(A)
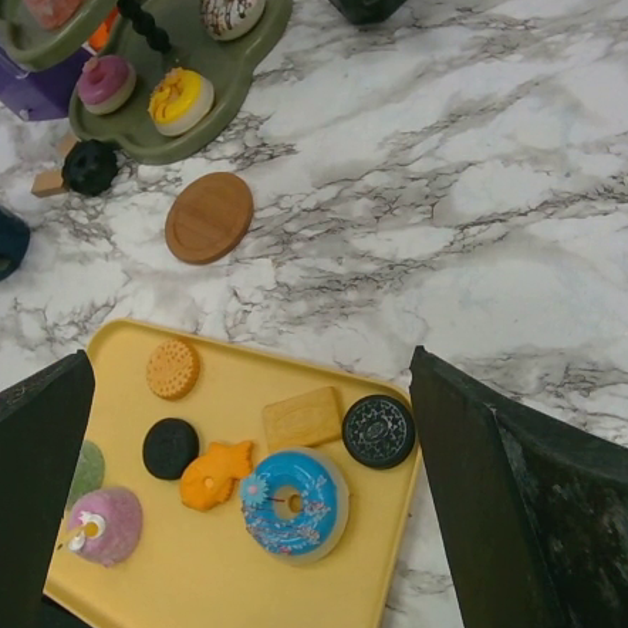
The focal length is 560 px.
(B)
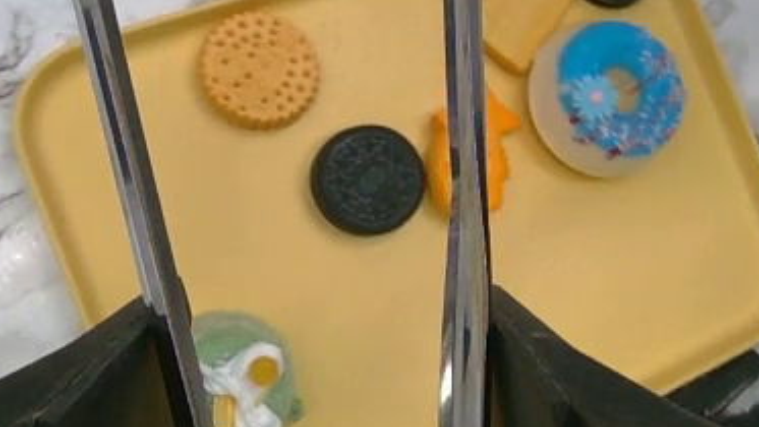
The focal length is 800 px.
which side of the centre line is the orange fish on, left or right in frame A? left
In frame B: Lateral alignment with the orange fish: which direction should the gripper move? right
